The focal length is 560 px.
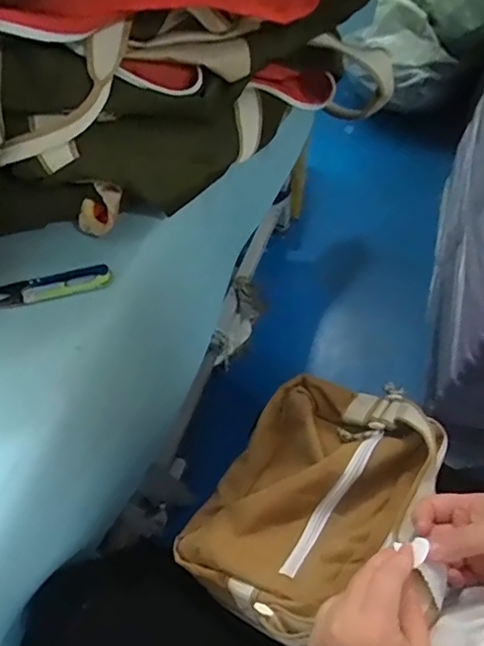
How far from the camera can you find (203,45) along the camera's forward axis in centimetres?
51.0

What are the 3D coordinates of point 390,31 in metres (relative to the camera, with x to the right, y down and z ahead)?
(0.375, -0.736, 1.411)

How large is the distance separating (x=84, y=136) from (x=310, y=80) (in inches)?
10.59

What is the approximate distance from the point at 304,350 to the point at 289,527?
0.933 metres

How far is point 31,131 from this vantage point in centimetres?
50.4

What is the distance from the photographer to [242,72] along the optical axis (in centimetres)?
52.0

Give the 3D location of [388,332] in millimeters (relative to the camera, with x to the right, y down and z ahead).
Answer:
(398, 26, 1512)

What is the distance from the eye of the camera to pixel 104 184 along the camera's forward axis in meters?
0.509

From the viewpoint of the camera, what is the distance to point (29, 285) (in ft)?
1.737

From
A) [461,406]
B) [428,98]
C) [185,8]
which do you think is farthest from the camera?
[428,98]

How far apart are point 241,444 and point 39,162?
2.893 feet

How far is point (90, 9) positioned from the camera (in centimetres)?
46.9

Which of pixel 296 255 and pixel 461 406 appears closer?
pixel 461 406

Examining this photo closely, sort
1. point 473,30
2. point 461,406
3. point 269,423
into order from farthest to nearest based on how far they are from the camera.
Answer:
point 473,30 > point 461,406 > point 269,423

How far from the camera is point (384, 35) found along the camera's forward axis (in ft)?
4.757

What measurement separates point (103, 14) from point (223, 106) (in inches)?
5.09

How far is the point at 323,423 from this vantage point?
645 mm

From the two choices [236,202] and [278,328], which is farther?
[278,328]

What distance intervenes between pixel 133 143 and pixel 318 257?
983mm

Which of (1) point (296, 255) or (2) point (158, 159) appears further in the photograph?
(1) point (296, 255)

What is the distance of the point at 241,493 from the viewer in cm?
62.1

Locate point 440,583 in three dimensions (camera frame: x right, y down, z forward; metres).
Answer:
(0.146, 0.192, 0.410)

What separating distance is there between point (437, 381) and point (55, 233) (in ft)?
3.639
